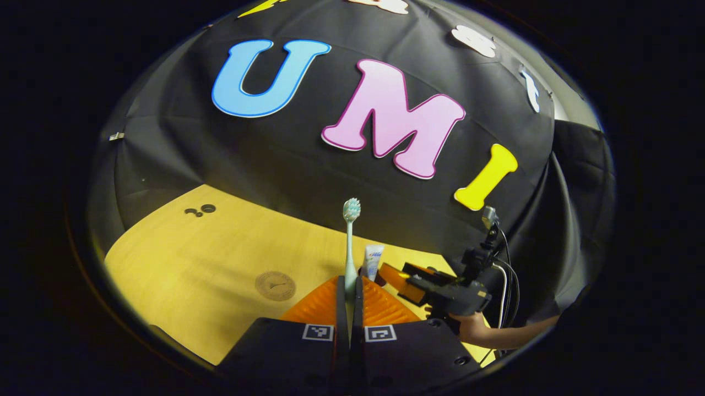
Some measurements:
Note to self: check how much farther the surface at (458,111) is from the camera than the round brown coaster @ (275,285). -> 63 millimeters
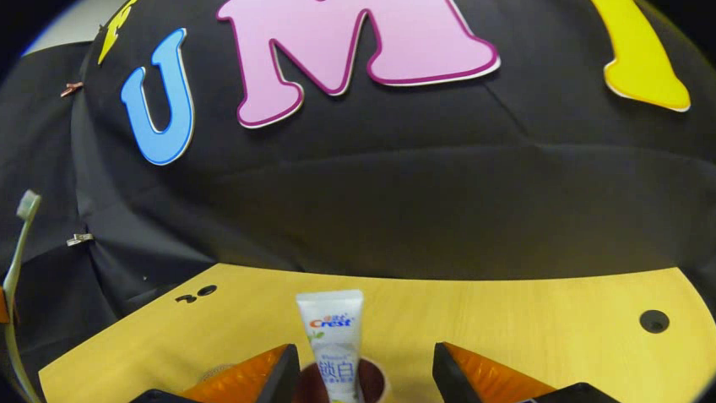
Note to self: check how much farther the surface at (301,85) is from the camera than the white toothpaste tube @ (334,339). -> 174 millimeters
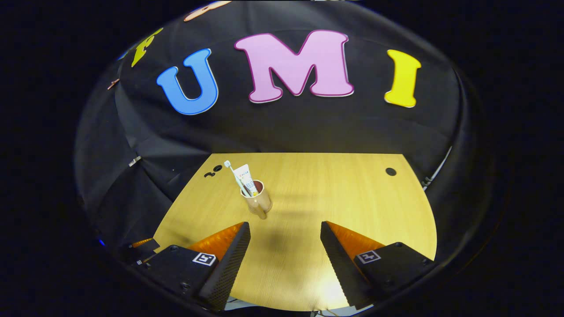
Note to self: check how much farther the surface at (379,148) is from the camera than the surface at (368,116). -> 124 millimeters
